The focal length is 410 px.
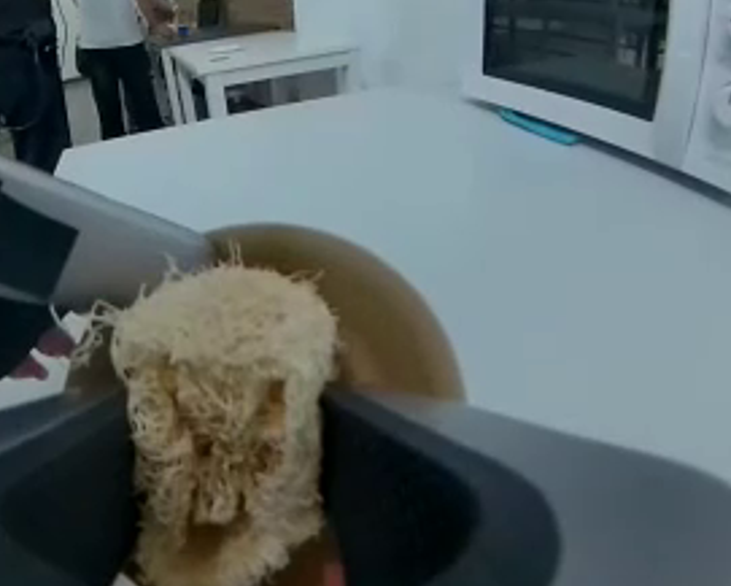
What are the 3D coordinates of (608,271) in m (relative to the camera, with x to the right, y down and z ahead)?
(0.181, -0.009, 0.307)

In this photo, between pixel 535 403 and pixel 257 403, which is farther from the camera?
pixel 535 403

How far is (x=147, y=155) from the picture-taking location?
46.7 cm

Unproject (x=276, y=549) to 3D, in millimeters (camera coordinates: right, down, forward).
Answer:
(-18, 63, 96)

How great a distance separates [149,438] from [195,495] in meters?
0.019

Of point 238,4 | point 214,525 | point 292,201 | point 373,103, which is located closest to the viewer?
point 214,525

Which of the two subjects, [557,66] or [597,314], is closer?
[597,314]

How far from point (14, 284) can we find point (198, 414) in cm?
5.7

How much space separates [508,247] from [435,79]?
1161 millimetres

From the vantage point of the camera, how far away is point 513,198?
0.390 m

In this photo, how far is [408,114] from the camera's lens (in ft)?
1.952

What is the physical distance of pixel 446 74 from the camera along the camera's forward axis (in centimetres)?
123.0

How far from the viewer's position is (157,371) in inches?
3.45

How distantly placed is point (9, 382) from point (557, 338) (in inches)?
13.12

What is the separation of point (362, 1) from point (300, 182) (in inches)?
51.13

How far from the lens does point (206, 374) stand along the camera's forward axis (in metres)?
0.089

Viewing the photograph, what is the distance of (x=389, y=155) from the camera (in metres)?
0.471

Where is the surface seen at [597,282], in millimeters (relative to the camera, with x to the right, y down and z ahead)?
(166, -2, 298)

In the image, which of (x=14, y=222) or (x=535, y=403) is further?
(x=535, y=403)

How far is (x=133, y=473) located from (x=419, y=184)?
373 mm

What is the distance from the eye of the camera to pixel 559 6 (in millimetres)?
424

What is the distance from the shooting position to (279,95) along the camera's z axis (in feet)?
6.259

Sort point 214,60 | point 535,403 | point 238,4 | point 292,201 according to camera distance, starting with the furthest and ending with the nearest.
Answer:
point 238,4 > point 214,60 > point 292,201 > point 535,403
